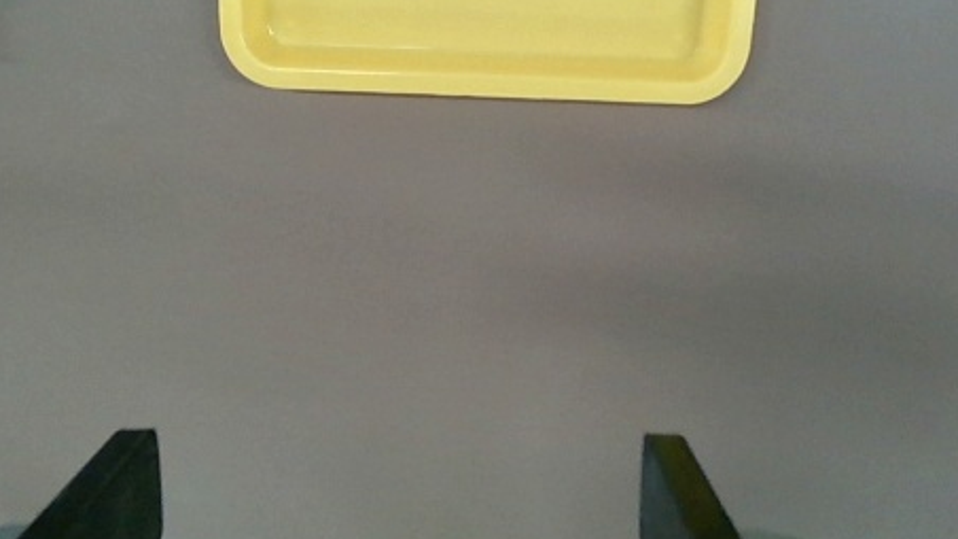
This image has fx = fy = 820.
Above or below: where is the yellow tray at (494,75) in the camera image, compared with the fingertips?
above
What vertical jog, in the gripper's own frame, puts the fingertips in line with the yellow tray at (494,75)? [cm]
6.7 centimeters up
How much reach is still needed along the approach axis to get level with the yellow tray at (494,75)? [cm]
37.8 centimeters
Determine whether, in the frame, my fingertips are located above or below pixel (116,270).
below
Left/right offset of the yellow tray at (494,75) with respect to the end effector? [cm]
3.5 centimeters to the right
